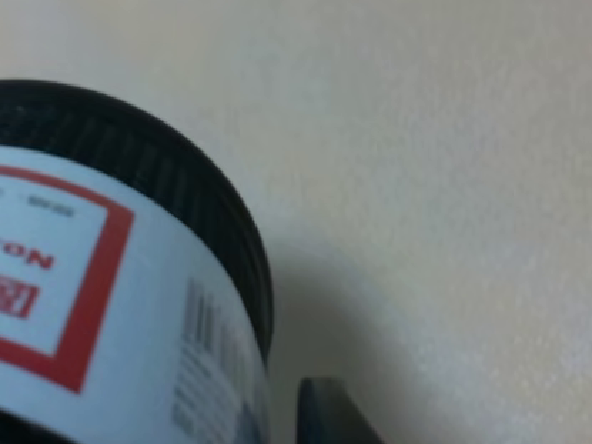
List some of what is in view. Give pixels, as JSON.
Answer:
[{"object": "cup", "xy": [26, 319]}]

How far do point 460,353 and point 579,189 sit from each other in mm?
50

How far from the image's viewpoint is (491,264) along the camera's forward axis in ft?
0.73

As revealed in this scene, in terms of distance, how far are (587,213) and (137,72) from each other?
11.9cm

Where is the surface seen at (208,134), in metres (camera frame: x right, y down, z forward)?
(-0.023, -0.023, 0.226)

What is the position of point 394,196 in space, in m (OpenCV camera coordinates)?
(0.025, -0.007, 0.223)

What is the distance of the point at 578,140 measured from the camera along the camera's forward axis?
221mm

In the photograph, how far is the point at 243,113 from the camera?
22.5 centimetres

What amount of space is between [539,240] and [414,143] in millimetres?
39

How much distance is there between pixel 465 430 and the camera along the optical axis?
22.1 centimetres

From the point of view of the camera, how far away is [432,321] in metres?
0.22

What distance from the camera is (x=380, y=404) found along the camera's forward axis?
0.731 ft

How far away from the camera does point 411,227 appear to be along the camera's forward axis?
223 mm

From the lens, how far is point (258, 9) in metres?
0.23

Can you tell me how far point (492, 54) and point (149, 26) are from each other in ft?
0.29
